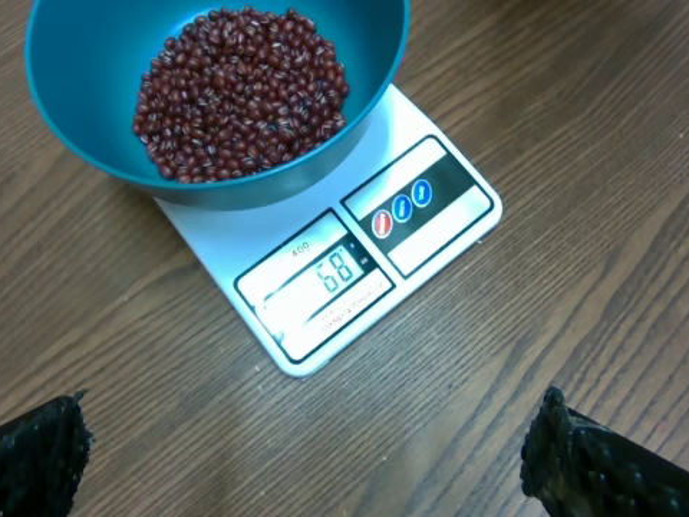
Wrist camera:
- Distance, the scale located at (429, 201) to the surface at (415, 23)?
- 14.4 cm
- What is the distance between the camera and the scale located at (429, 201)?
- 26.1 cm
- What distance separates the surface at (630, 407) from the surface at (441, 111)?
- 19.7 cm
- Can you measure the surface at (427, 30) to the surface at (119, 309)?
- 26.8 cm
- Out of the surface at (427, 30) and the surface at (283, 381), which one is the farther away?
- the surface at (427, 30)
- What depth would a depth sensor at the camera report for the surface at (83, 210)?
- 27.9 cm
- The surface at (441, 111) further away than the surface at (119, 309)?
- yes
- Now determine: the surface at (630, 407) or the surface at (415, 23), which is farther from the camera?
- the surface at (415, 23)
